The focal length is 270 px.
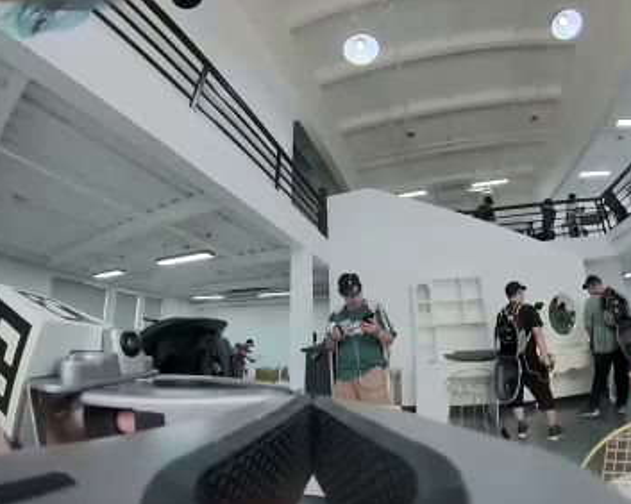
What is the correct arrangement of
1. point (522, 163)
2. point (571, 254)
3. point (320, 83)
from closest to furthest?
1. point (571, 254)
2. point (320, 83)
3. point (522, 163)

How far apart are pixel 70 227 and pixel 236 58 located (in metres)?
3.30

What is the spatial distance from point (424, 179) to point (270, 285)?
5.20 meters

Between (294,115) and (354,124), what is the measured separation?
175.5 cm

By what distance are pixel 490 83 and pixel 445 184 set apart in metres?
3.01

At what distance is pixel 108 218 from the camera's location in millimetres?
3019

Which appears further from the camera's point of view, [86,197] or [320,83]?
[320,83]

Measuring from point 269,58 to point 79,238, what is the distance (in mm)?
4084

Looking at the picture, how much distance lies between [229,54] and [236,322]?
501.7cm

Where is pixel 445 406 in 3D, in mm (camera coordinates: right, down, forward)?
(1677, 1969, 2935)

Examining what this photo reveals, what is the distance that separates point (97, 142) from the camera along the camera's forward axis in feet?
6.12

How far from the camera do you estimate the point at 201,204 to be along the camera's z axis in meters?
2.72

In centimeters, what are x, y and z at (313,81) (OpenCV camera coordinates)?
(-4.1, -335.2, 484.1)

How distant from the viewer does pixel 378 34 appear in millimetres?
3991

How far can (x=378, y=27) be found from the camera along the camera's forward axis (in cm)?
386.4

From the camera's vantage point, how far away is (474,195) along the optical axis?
7.06 m

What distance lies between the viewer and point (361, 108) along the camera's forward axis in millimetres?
5465

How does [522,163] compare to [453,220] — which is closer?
[453,220]

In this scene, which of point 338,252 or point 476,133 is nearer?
point 338,252

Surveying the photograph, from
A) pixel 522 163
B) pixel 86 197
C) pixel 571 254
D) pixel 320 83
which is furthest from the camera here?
pixel 522 163

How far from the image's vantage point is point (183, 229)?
3.42m

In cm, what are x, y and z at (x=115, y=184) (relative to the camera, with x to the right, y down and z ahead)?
(-207.7, -72.1, 241.6)

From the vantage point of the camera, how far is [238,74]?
3145mm
